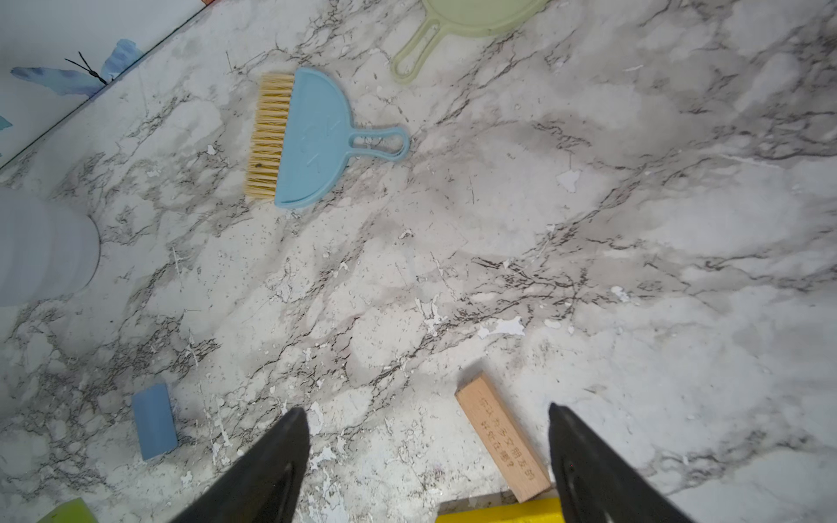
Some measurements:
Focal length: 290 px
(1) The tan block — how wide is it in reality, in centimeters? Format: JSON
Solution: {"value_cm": 2.7}
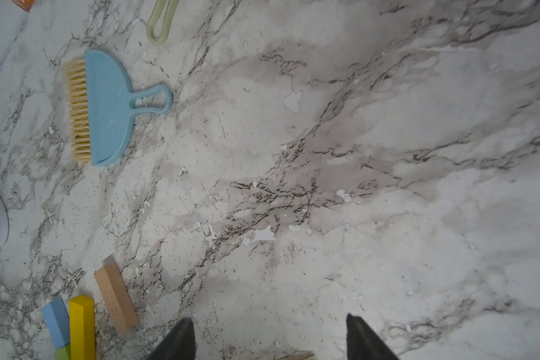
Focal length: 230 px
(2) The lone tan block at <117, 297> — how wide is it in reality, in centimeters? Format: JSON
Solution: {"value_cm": 2.9}
